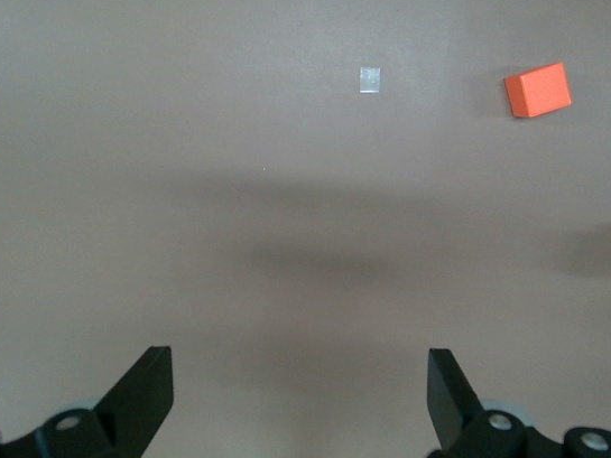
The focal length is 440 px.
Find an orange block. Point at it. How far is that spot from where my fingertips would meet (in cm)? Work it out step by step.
Where the fingertips would meet: at (301, 358), depth ≈ 16.4 cm
Orange block: at (538, 91), depth ≈ 48.5 cm
Ahead = object depth - fingertip depth = 48.5 - 16.4 = 32.1 cm
Right of the fingertips ≈ 24.6 cm
Down from the fingertips ≈ -17.8 cm
Total distance = sqrt(ahead^2 + right^2 + down^2) = sqrt(32.1^2 + 24.6^2 + (-17.8)^2) = 44.2 cm
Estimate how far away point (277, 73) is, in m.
0.531
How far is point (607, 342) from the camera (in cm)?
59.5
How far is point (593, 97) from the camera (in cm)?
52.8
